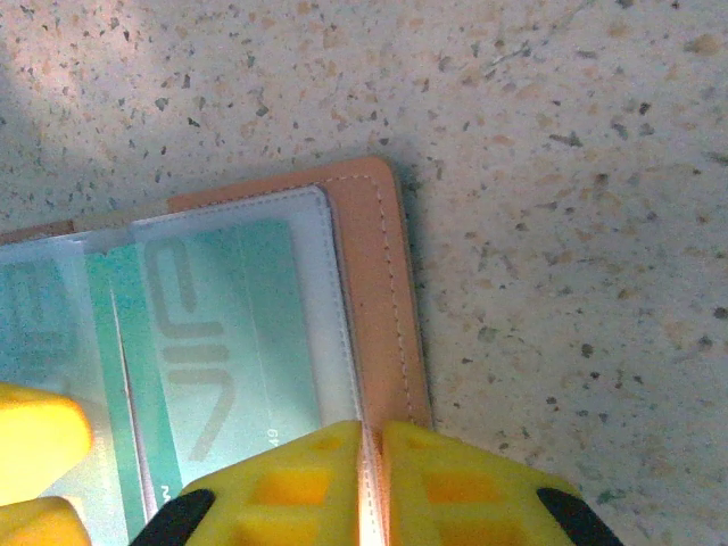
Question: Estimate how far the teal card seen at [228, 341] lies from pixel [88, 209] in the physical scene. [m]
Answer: 0.067 metres.

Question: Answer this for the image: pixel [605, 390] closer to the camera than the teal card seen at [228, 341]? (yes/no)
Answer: Yes.

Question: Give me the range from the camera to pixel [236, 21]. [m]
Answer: 0.102 metres.

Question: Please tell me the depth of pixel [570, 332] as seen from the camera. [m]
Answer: 0.081 metres.

